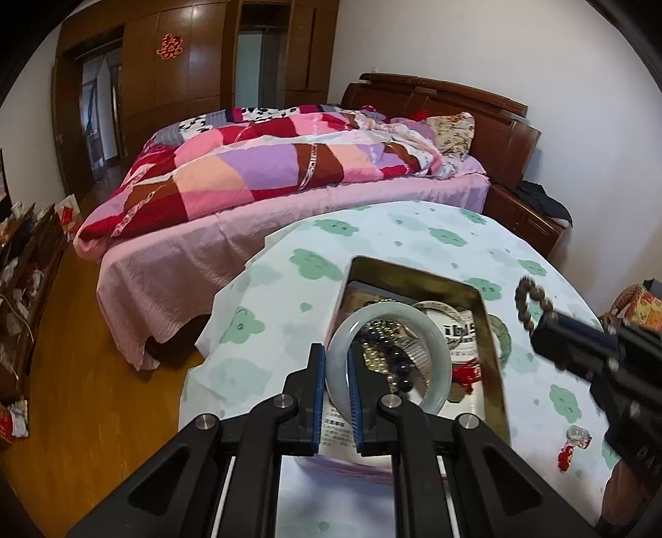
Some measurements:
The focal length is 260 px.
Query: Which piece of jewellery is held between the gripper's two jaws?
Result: Bangle
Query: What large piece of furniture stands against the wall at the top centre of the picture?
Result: Bed
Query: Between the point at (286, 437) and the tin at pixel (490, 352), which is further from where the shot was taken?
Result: The tin at pixel (490, 352).
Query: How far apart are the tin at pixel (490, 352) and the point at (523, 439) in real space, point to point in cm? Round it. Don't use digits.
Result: Ten centimetres.
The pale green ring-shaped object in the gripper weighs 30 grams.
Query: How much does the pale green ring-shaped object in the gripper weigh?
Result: 30 grams
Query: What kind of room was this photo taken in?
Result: A bedroom
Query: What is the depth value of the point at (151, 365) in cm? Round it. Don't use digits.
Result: Seventy-three centimetres.
